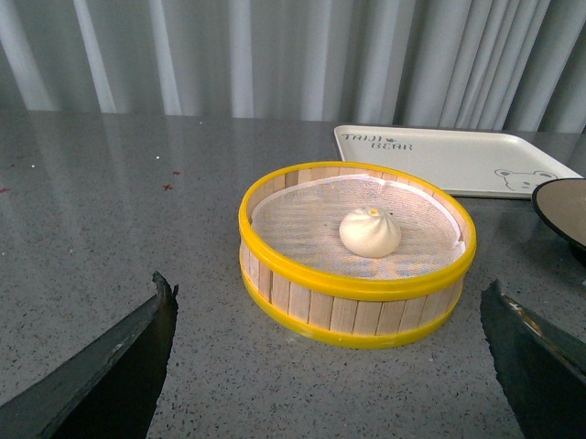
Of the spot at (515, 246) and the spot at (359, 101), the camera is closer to the spot at (515, 246).
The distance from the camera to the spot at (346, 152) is 658mm.
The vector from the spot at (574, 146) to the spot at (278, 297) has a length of 763mm.
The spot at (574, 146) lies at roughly 734mm from the camera.
